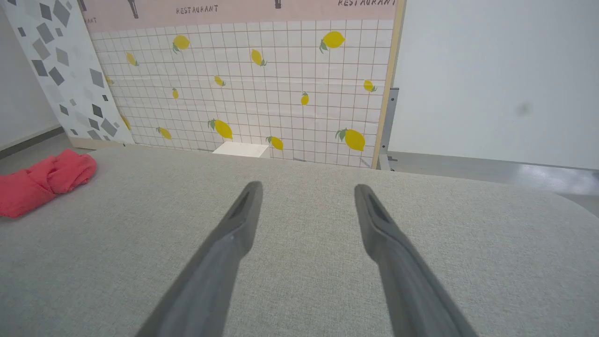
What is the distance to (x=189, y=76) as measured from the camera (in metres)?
0.97

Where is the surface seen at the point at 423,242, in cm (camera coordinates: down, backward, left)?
(9.3, -28.3, -15.3)

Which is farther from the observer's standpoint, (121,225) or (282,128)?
(282,128)

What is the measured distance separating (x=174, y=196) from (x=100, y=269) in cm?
13.6

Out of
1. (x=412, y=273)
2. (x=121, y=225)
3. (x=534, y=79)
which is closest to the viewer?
(x=412, y=273)

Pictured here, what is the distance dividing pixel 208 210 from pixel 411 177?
353 millimetres

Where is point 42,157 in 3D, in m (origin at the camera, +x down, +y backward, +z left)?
(-0.059, -1.342, 1.588)

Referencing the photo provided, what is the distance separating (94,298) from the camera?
0.23 m

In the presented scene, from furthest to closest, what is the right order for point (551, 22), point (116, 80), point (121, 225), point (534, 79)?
point (116, 80) → point (534, 79) → point (551, 22) → point (121, 225)

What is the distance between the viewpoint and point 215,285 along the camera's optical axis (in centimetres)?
6.5

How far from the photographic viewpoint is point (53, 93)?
1217 millimetres

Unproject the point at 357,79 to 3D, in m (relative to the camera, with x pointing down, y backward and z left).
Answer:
(-0.314, -0.818, -0.205)

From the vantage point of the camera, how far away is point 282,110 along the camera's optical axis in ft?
3.11

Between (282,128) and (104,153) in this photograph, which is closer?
(104,153)

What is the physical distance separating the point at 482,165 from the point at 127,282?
4.348ft

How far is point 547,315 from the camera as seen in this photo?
0.21 meters

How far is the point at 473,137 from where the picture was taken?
39.46 inches

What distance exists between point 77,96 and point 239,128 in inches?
37.35

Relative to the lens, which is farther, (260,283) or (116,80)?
(116,80)

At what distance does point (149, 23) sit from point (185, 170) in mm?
817

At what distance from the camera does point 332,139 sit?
0.96 m

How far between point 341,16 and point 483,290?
0.79 meters

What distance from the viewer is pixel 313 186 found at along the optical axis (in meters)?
0.39
